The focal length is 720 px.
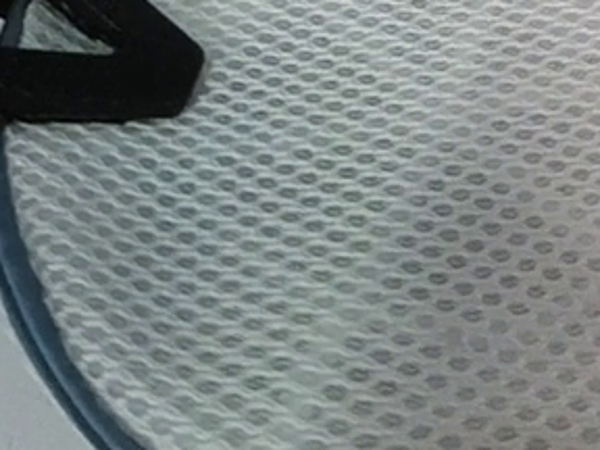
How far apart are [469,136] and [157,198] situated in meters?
0.052

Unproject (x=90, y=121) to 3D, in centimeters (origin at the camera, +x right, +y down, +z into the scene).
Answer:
(-3.6, -1.8, 12.0)

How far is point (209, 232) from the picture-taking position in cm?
11.0

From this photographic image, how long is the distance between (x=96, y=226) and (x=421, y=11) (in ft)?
0.229

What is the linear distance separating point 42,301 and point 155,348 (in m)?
0.020

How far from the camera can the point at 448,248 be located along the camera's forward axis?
0.105 meters

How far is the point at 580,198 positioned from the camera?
10.8cm

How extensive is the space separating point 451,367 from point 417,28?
63mm

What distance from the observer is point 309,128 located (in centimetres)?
11.9

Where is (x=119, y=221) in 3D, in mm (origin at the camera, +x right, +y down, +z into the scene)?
(-28, -1, 111)

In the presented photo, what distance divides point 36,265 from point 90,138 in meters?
0.026

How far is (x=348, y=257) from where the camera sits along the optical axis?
4.17 inches

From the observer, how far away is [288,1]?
0.131 m

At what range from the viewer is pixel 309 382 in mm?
95

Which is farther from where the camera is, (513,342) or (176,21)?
(176,21)

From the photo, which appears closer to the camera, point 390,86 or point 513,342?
point 513,342

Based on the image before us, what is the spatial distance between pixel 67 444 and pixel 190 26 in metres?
0.162

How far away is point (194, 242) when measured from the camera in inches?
4.28

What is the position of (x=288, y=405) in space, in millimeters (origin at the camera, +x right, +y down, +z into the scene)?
(-1, 24, 93)

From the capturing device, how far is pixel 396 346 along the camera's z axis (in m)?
0.097

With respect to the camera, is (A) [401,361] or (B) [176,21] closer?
(A) [401,361]
